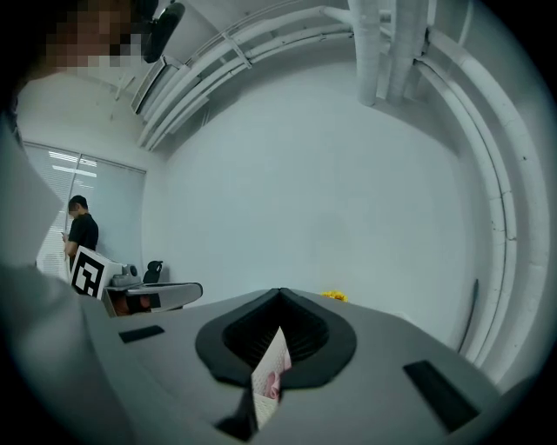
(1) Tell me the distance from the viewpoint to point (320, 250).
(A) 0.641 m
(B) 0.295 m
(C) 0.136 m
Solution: A
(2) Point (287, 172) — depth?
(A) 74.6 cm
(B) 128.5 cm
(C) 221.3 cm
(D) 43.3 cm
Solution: A
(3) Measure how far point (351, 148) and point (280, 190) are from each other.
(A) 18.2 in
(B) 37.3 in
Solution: A
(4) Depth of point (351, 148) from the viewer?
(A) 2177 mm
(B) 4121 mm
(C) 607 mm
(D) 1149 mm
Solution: C
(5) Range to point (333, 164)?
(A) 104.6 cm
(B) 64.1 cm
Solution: B
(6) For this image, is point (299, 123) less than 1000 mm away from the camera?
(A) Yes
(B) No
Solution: A
